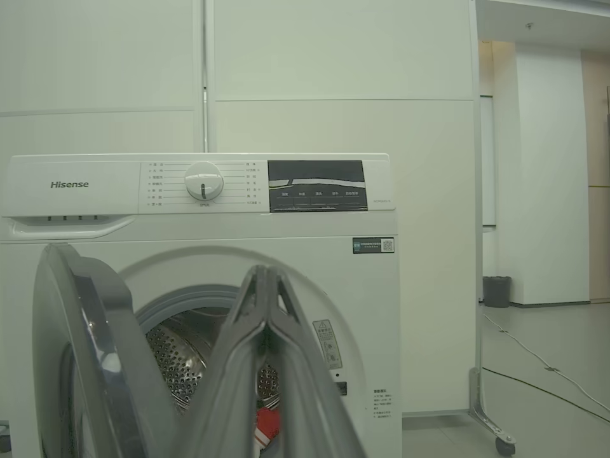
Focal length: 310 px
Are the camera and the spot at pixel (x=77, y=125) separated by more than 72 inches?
no

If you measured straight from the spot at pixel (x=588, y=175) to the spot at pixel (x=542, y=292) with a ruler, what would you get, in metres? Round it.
1.19 metres

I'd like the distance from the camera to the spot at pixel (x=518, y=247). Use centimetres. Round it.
313 centimetres

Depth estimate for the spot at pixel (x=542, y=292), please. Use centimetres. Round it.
312 centimetres

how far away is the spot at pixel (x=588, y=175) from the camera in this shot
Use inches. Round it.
124 inches

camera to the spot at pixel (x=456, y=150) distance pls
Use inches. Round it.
45 inches

